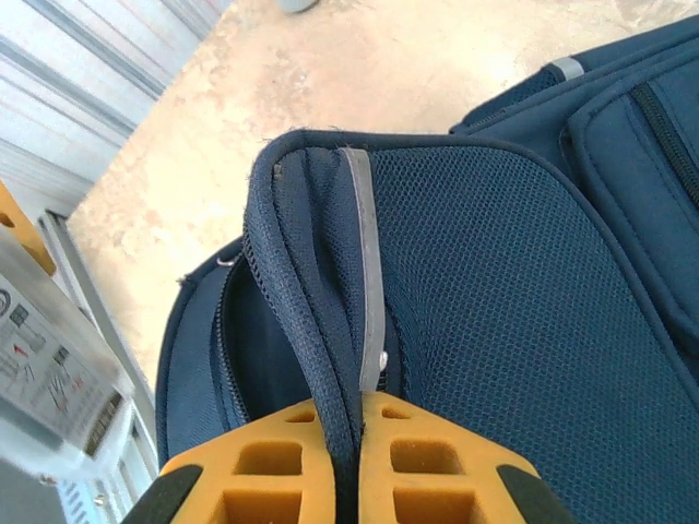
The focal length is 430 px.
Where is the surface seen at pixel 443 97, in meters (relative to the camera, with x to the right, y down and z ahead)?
(0.086, -0.144, 0.381)

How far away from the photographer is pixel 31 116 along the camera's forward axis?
574 millimetres

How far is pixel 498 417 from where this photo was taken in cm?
13.1

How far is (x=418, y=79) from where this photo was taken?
15.76 inches

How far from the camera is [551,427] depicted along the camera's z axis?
136 mm

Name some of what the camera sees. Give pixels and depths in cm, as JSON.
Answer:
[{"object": "box", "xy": [55, 360], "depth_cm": 13.2}]

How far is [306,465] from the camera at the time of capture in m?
0.064

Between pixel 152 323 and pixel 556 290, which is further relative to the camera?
pixel 152 323

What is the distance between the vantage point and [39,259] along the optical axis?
131 millimetres

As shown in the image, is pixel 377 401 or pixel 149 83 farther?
pixel 149 83

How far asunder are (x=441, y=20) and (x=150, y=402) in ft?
1.558

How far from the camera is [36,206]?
0.650 meters

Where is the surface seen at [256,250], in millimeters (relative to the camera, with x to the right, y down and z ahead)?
(-16, -2, 77)

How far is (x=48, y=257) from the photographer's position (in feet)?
0.439

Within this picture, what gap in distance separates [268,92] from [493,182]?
16.21 inches

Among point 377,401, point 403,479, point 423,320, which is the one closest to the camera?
point 403,479

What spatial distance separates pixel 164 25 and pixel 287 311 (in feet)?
2.242

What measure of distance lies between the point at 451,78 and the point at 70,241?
0.549 m
